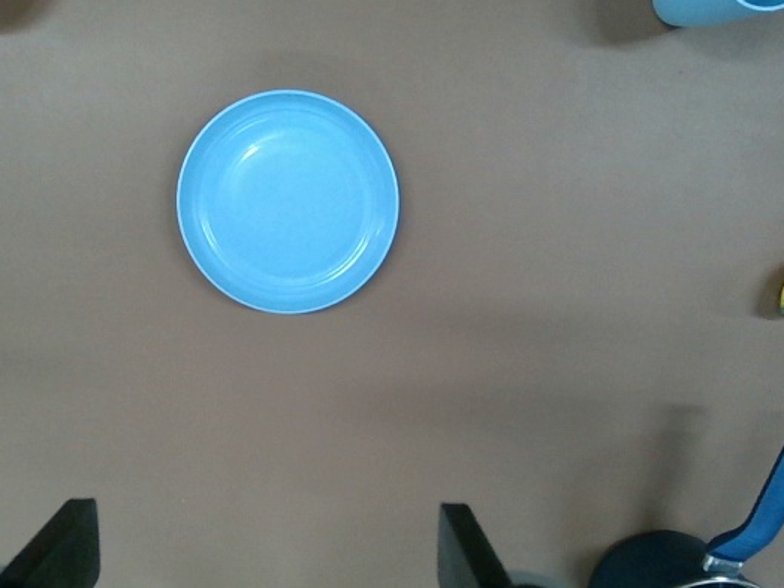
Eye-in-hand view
Operator: The blue plate at (286,183) width? A rough figure will do.
Robot: Approx. 199 mm
